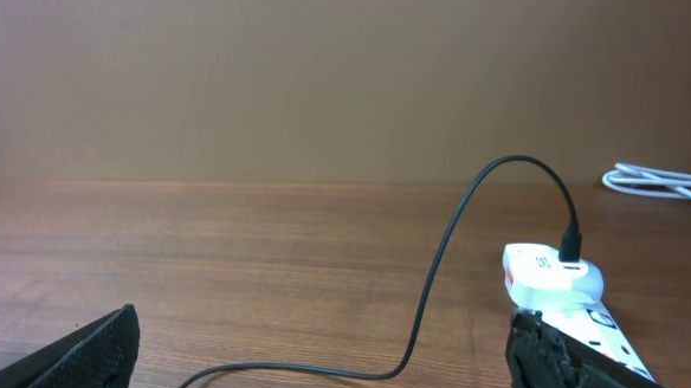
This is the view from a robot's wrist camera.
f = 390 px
Which way is the white adapter, left or right of the gripper jaws?
Answer: Right.
Determine the axial distance between the fingertips and the white adapter. [inches]
Answer: 6.9 in.
